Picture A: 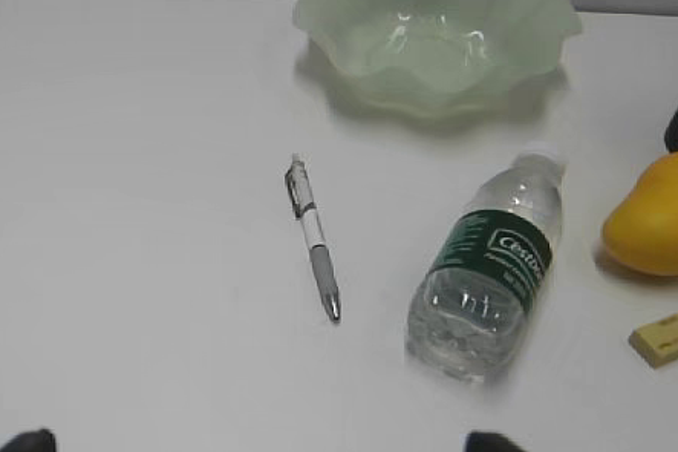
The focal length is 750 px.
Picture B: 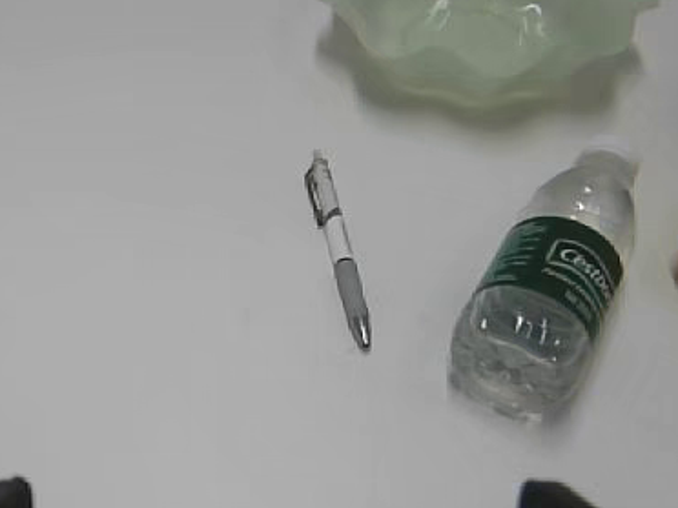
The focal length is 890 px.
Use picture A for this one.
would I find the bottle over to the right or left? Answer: right
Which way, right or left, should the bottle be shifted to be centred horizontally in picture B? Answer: left
